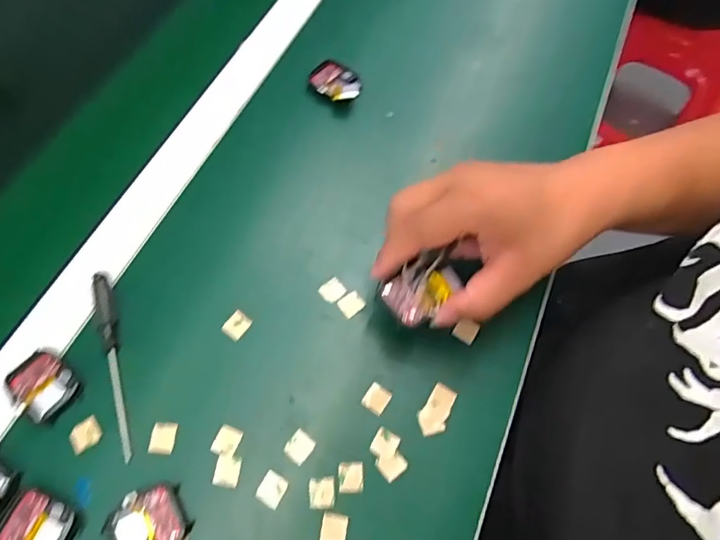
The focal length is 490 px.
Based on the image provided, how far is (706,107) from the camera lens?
1133 mm

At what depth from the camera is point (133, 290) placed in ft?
1.154

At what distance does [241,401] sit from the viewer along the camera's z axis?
0.333m

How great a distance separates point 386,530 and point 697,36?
123.7cm

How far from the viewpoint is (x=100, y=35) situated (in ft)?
3.427

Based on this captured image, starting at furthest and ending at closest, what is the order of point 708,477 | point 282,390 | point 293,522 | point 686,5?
point 686,5 → point 282,390 → point 293,522 → point 708,477

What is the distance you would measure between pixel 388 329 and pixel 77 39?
1.108 meters

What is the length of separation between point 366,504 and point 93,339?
21.5 cm

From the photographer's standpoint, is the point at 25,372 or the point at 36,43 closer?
the point at 25,372

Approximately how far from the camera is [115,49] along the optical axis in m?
1.072

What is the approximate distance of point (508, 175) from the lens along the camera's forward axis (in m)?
0.309

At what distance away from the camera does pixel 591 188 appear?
310 millimetres

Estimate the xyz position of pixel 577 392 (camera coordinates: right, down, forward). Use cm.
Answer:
(14.6, 8.2, 35.4)

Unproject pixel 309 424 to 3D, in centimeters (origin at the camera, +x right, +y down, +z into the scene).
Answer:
(-3.5, 10.3, 33.2)

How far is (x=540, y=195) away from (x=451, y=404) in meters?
0.150

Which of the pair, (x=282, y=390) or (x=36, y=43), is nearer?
(x=282, y=390)

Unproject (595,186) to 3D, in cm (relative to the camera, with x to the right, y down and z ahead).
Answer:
(14.3, -5.2, 31.3)

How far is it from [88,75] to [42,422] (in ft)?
3.535

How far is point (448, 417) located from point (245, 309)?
161mm

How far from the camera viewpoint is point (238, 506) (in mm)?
308

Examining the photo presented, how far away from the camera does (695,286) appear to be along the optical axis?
0.284 m

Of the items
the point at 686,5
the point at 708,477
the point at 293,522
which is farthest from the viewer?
the point at 686,5

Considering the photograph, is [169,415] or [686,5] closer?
[169,415]
